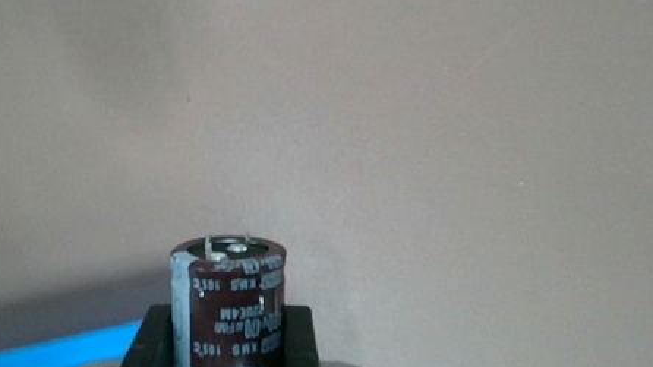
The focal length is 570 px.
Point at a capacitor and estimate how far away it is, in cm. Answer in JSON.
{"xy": [227, 280], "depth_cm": 13.3}
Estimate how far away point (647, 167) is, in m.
0.34
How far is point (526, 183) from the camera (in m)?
0.33
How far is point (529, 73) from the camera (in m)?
0.31
